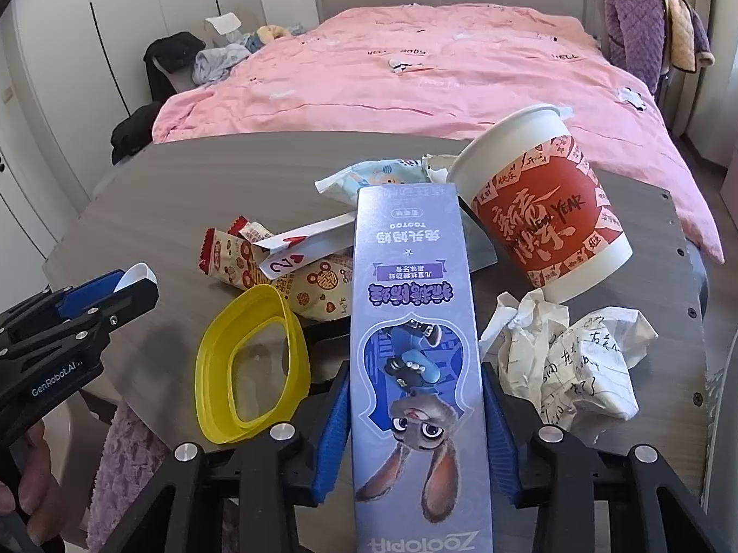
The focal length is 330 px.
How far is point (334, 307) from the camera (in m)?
0.168
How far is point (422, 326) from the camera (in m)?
0.111
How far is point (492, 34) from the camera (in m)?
0.989
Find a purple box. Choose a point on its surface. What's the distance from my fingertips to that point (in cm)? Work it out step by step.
Where the fingertips would meet: at (419, 378), depth: about 12.9 cm
Purple box: at (420, 457), depth: about 9.1 cm
Ahead = object depth - fingertip depth = 9.1 - 12.9 = -3.8 cm
Right of the fingertips: about 0.0 cm
Down from the fingertips: about 1.5 cm
Total distance = sqrt(ahead^2 + right^2 + down^2) = sqrt((-3.8)^2 + 0.0^2 + 1.5^2) = 4.1 cm
